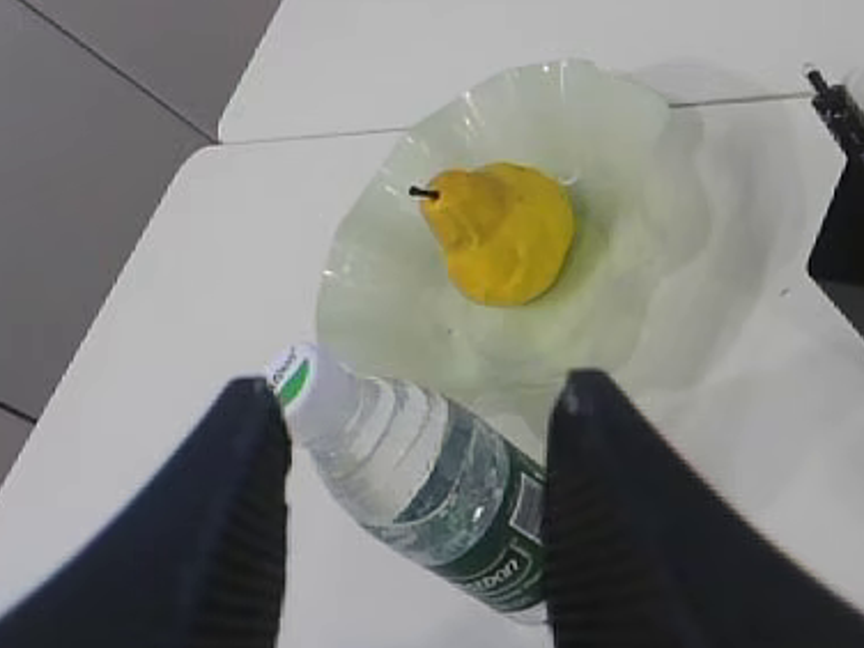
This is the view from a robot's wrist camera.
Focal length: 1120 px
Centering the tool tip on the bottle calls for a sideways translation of 1.0 cm right.
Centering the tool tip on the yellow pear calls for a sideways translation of 5.3 cm right.
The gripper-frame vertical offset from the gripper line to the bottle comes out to 19.4 cm down.
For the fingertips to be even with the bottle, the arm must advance 22.3 cm.
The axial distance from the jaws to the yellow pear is 39.5 cm.
